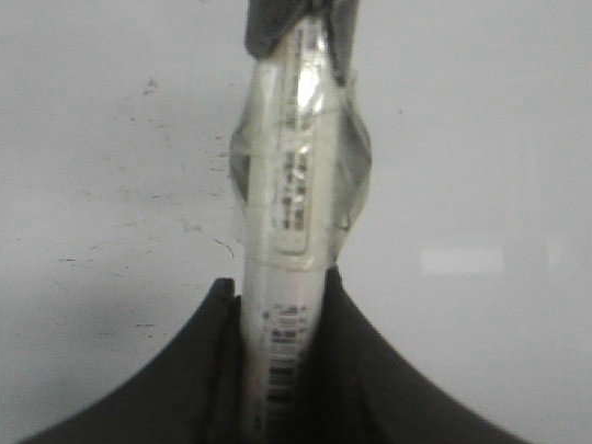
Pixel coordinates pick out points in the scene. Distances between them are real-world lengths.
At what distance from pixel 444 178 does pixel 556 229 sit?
6.1 cm

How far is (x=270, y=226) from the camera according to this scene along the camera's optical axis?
9.6 centimetres

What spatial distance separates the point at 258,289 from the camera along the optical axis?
0.329 feet

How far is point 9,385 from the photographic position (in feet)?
0.977

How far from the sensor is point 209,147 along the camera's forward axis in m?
0.226

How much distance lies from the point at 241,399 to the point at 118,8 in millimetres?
153

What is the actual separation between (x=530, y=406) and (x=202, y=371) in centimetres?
28.5

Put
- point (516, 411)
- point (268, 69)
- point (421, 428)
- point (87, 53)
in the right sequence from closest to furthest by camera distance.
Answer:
point (421, 428), point (268, 69), point (87, 53), point (516, 411)

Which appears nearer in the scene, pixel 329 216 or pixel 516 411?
pixel 329 216

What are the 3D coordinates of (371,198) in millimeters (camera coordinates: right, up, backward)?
(34, 10, -242)

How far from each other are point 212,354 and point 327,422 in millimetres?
25

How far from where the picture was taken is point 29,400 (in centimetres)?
30.4

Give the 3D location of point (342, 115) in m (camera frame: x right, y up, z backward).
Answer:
(0.008, 0.019, -0.093)

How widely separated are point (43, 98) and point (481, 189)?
188mm

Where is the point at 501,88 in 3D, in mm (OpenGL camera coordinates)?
(82, 53, -217)

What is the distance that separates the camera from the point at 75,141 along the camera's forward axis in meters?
0.222

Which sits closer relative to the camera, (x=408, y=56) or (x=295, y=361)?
(x=295, y=361)

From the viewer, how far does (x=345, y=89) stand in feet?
0.303

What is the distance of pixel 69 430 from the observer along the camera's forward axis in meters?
0.062

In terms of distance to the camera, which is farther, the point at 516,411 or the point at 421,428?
the point at 516,411

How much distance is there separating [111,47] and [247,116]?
133 millimetres

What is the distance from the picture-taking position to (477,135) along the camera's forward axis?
0.228 meters

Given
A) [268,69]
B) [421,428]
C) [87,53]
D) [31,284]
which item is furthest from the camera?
[31,284]
